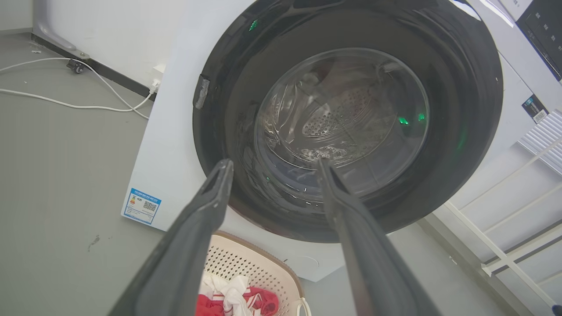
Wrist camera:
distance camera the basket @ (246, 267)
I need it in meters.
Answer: Looks like 0.563 metres.
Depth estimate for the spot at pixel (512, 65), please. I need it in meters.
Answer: Approximately 0.342 metres.
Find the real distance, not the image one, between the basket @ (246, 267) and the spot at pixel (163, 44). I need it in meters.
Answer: ~0.900 metres
